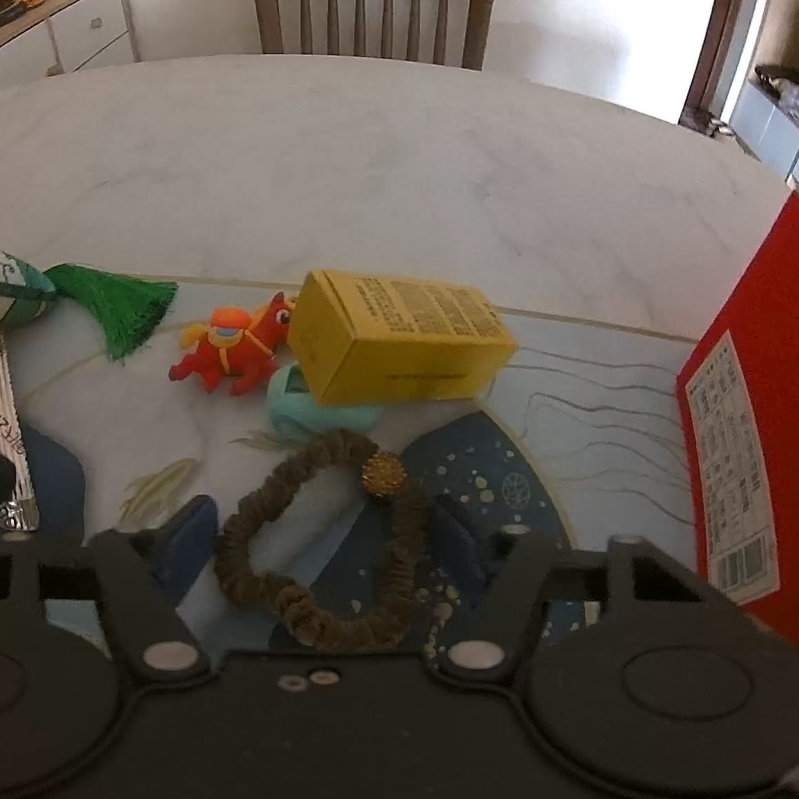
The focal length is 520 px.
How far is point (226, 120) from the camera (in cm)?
32.7
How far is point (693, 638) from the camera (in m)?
0.051
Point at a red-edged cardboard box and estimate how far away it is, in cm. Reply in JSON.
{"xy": [759, 453], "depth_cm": 12.5}
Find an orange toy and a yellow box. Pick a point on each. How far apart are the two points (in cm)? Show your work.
Orange toy: at (238, 343), depth ≈ 19.1 cm
Yellow box: at (369, 340), depth ≈ 14.1 cm
Offset across the image ≈ 4.5 cm
Depth offset = 19.1 - 14.1 = 5.0 cm
Straight-line distance = √(offset across the image² + depth offset²) = √(4.5² + 5.0²) = 6.7 cm
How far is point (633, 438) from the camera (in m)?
0.182
